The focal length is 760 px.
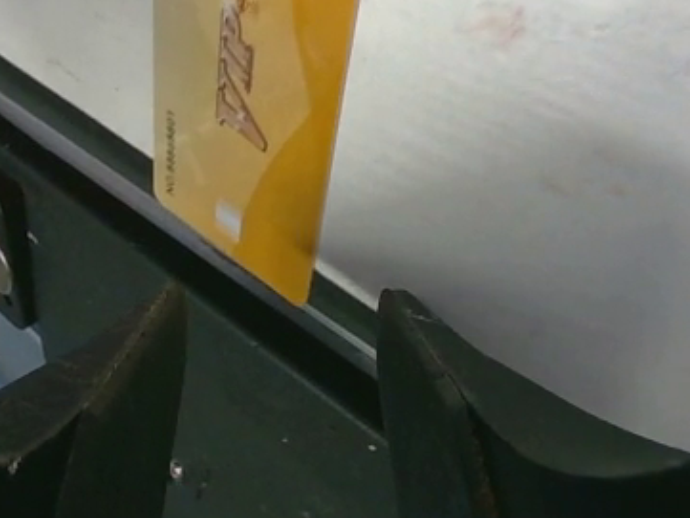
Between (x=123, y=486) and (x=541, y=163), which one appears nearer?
(x=123, y=486)

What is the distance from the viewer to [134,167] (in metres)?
0.206

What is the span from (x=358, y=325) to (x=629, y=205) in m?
0.073

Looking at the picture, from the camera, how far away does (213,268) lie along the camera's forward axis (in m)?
0.207

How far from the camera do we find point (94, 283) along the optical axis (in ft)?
0.803

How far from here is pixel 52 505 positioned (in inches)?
2.61

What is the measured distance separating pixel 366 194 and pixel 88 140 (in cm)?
11.0

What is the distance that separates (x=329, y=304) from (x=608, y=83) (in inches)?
3.41

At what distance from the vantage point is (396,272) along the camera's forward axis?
15.1cm

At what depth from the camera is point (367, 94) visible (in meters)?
0.134

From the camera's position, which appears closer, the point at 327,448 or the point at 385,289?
the point at 385,289

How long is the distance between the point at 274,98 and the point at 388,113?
0.028 metres

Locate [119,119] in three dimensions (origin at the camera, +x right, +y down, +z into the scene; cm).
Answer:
(-5.9, -3.7, 19.2)

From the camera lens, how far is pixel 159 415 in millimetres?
121

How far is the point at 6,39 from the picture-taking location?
8.43 inches

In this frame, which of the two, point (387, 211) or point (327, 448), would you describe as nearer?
point (387, 211)

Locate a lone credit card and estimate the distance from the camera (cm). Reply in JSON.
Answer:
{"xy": [253, 125], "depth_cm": 15.7}

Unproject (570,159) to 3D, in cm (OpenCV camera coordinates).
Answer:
(3.4, -1.5, 11.4)
